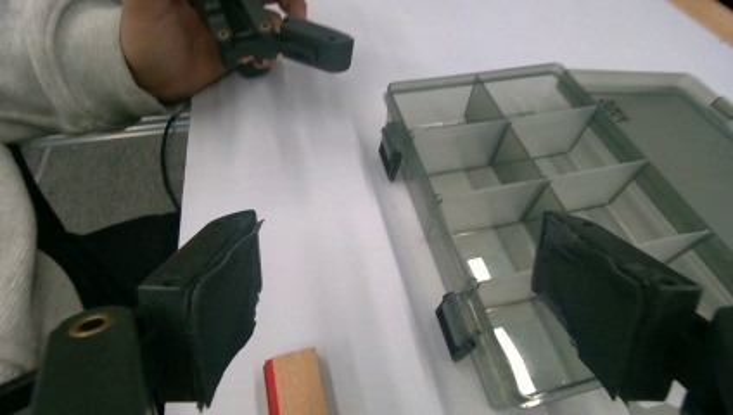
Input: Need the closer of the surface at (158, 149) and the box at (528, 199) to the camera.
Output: box at (528, 199)
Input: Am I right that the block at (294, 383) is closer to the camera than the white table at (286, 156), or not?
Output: yes
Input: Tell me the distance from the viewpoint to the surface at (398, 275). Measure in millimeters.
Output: 214
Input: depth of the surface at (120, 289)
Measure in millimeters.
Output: 295
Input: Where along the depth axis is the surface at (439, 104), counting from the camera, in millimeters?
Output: 267
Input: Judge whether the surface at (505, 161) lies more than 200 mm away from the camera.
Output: yes
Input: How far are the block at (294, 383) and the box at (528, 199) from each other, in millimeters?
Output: 157
